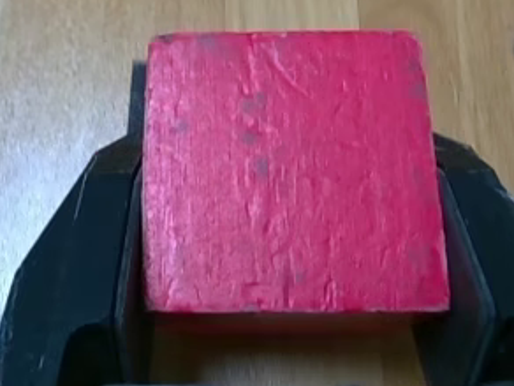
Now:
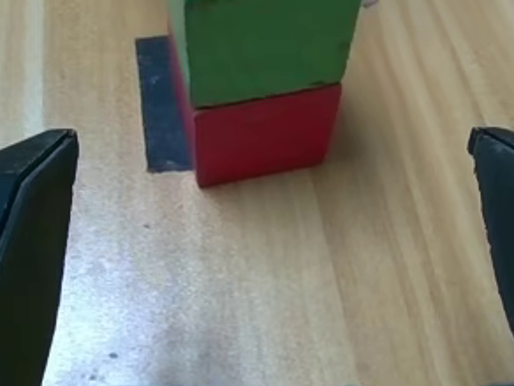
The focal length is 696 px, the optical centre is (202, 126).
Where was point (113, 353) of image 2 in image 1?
out of view
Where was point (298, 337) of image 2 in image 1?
out of view
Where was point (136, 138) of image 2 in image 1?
hidden
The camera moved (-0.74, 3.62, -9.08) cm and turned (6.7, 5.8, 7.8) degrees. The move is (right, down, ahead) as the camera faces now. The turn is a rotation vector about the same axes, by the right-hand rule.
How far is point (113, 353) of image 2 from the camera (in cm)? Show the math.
Same point in image 1: out of view, so can't triangulate
Depth by eye ≈ 18.0 cm
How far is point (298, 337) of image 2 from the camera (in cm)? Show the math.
Same point in image 1: out of view, so can't triangulate
Depth by eye ≈ 18.1 cm
